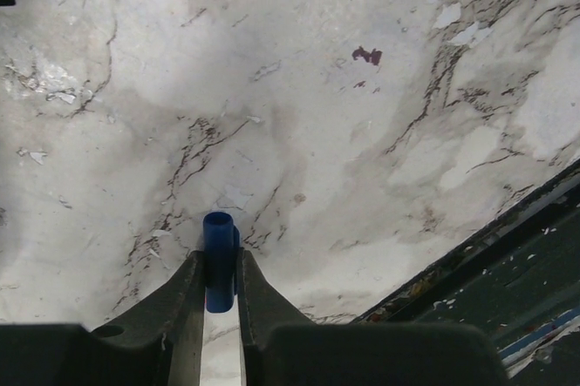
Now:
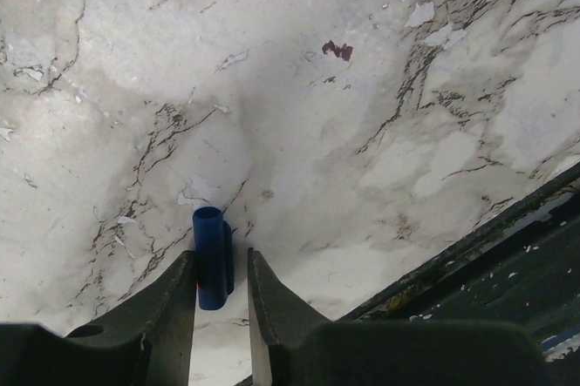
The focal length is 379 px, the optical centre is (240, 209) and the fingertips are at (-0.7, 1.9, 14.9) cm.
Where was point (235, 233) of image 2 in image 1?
[268, 238]
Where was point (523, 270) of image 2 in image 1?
[541, 251]
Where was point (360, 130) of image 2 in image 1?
[389, 131]
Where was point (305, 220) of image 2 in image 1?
[335, 220]
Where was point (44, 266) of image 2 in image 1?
[81, 283]
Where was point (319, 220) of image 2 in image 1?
[349, 219]
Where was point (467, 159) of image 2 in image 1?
[491, 152]
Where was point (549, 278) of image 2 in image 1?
[566, 257]
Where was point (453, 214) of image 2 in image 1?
[477, 204]
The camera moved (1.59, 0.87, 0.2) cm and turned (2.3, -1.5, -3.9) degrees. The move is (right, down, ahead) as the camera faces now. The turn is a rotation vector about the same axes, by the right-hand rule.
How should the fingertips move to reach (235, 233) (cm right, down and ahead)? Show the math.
In image 1: (268, 238)
Lens distortion: small
Without the rotation = (268, 238) rotated by (-2.3, 1.5, 3.9) degrees = (276, 256)
Shift in x = 276 - 235 = 41 px
Pixels from centre = 276 - 240 = 36 px
Depth = (focal length × move right - pixels from centre × move ahead) / shift = (379 × 1.59 - 36 × 0.2) / 41 = (602.61 - 7.2) / 41 = 595.41 / 41 = 14.5 cm
Right of the camera = (x - centre x) × depth / focal length = (235 - 240) × 14.5 / 379 = -0.2 cm
Down from the camera = (y - centre y) × depth / focal length = (233 - 209) × 14.5 / 379 = 0.9 cm
From the fingertips = (right, down, depth) - fingertips = (-0.2, 0.9, 14.5) - (-0.7, 1.9, 14.9) = (0.5, -1.0, -0.4) cm
Is that point where the fingertips would close? yes
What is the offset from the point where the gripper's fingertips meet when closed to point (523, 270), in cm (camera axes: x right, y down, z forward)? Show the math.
In image 1: (541, 251)
Lens distortion: small
Without the rotation = (541, 251) rotated by (-2.3, 1.5, 3.9) degrees = (555, 289)
Shift in x = 555 - 523 = 32 px
Pixels from centre = 555 - 240 = 315 px
Depth = (focal length × move right - pixels from centre × move ahead) / shift = (379 × 1.59 - 315 × 0.2) / 32 = (602.61 - 63) / 32 = 539.61 / 32 = 16.9 cm
Right of the camera ≈ 12.8 cm
Down from the camera ≈ 2.8 cm
From the fingertips = (right, down, depth) - fingertips = (12.8, 2.8, 16.9) - (-0.7, 1.9, 14.9) = (13.5, 0.9, 2.0) cm
Is that point where the fingertips would close? no
